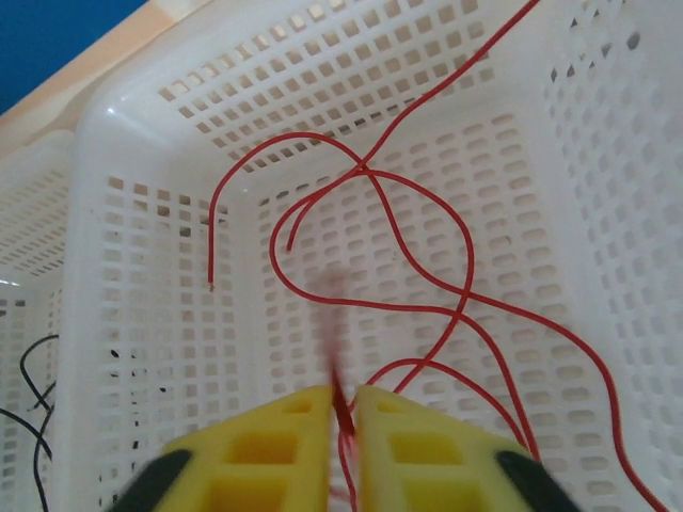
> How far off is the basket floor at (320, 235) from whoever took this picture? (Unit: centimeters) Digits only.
26.0
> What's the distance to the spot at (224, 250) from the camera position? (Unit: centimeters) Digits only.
26.9
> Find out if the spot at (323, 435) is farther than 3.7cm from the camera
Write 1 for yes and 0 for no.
1
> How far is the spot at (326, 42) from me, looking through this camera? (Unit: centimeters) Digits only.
20.1
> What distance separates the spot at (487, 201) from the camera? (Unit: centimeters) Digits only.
21.7
